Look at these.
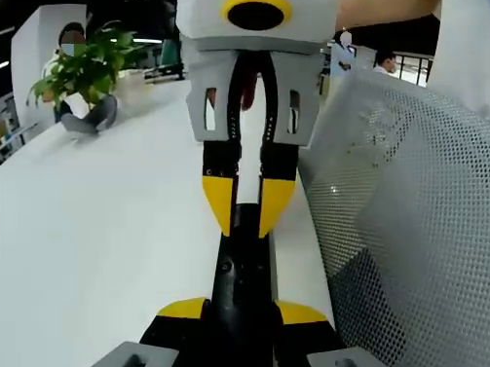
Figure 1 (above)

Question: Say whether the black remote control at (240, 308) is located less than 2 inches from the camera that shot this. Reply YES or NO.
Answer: NO

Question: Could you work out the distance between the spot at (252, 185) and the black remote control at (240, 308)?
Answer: about 5.9 inches

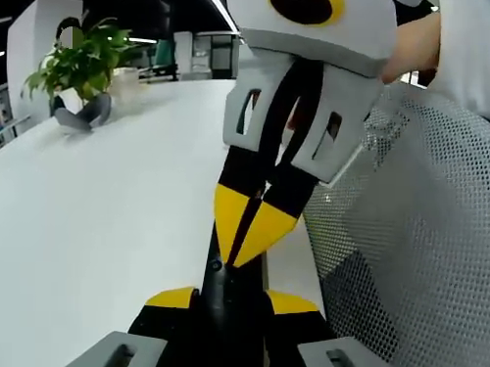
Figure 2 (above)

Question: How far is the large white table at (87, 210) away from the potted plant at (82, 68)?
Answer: about 17.9 inches

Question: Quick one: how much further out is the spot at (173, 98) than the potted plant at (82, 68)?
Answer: about 13.0 inches

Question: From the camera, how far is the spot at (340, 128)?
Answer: about 3.5 inches

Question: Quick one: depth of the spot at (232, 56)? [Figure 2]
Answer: about 184.8 inches

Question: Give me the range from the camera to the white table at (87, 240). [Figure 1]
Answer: about 6.1 inches

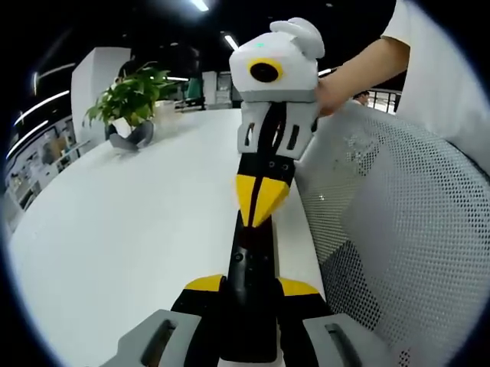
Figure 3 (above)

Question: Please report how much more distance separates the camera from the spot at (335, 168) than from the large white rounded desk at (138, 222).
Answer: about 1.4 inches

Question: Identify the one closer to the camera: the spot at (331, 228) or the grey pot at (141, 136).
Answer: the spot at (331, 228)

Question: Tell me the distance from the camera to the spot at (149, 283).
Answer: about 4.3 inches

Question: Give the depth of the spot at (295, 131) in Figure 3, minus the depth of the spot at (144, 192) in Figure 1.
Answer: -3.3 inches

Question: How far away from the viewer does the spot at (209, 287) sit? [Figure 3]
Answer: about 3.4 inches

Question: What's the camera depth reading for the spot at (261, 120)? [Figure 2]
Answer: about 4.0 inches

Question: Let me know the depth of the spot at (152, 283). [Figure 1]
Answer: about 5.0 inches

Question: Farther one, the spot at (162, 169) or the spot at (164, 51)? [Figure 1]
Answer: the spot at (164, 51)

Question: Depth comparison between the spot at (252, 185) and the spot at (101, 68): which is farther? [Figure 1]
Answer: the spot at (101, 68)

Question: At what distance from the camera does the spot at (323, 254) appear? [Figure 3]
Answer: about 7.1 inches

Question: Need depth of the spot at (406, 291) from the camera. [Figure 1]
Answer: about 4.2 inches

